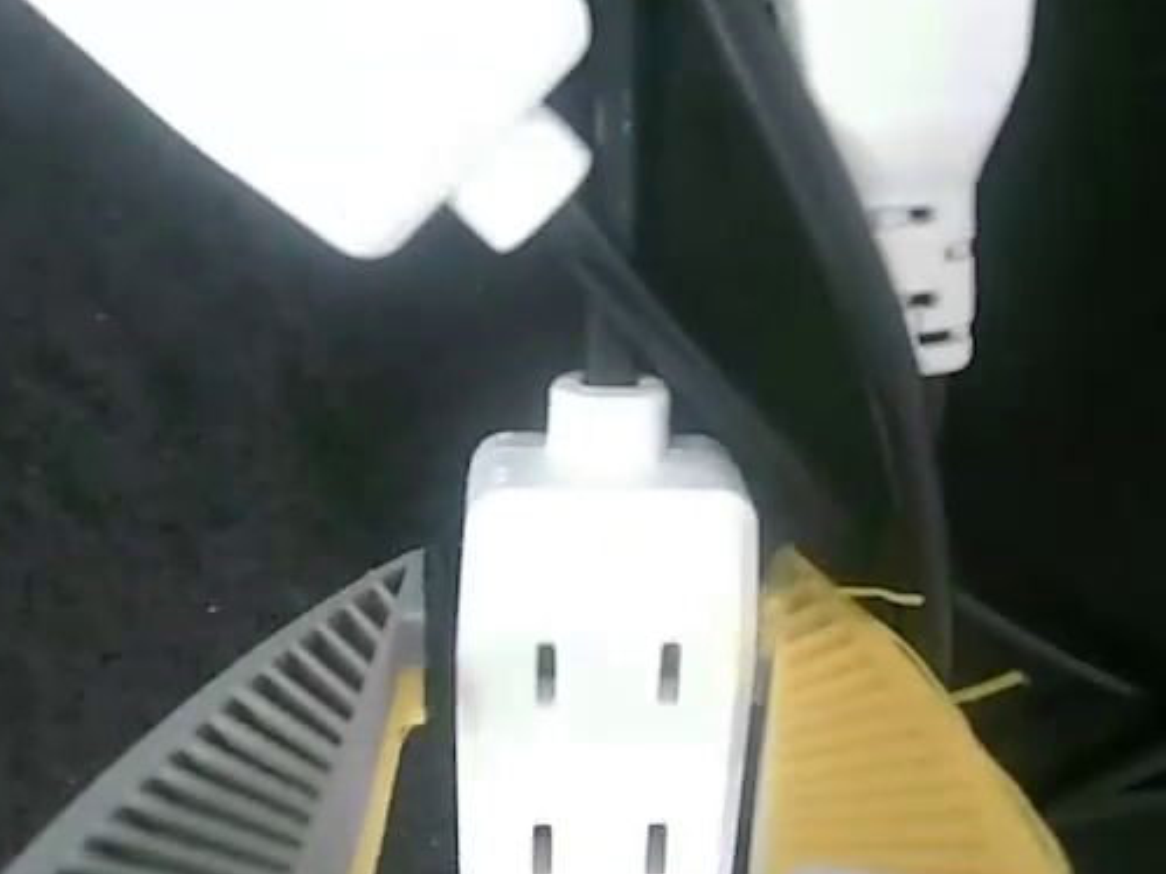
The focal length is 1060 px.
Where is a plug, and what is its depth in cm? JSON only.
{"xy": [608, 548], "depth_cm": 11.2}
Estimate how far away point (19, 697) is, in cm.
13.1
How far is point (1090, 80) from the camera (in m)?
0.106
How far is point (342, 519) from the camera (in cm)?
12.2
